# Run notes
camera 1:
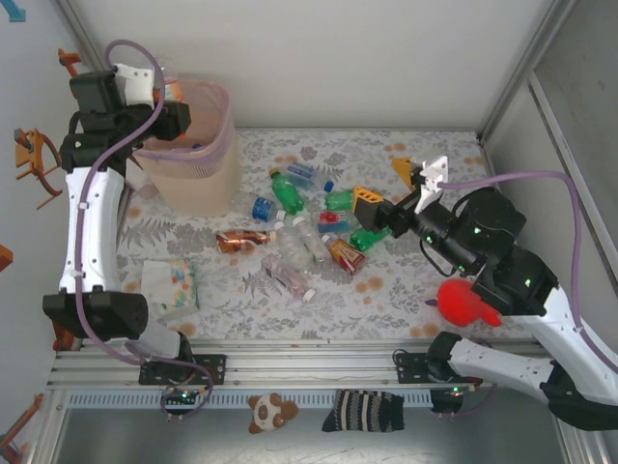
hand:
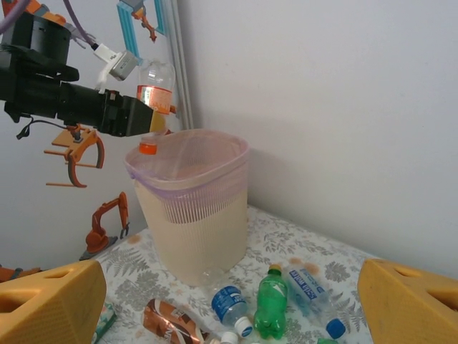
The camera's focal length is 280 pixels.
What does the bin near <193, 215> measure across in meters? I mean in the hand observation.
Approx. 0.241m.

